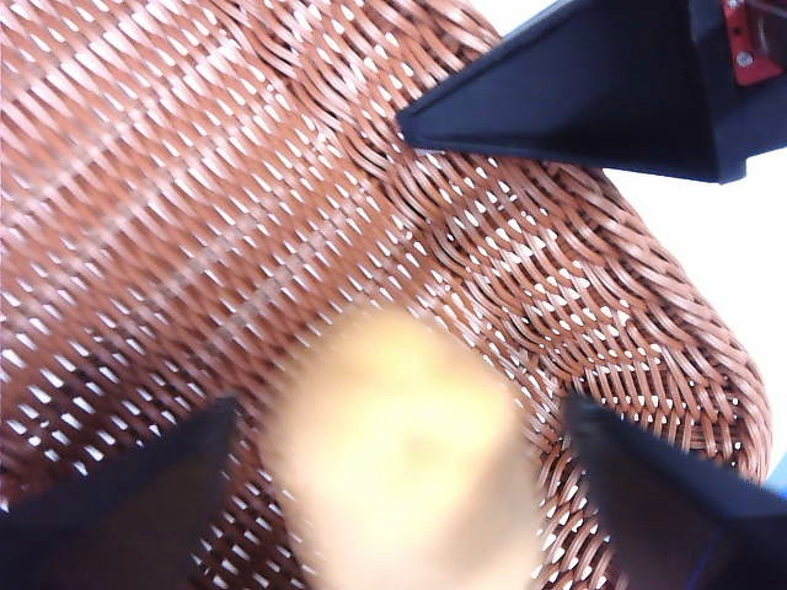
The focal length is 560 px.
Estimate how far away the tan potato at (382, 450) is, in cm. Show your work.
Real size ≈ 8.2 cm
Edge pixels: (277, 450), (524, 450)
Apparent size = 524 - 277 = 247 px
Distance = focal length * real size / apparent size = 560 * 8.2 / 247 = 18.6 cm
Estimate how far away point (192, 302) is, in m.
0.181
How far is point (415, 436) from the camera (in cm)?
17.4
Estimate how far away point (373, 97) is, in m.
0.188
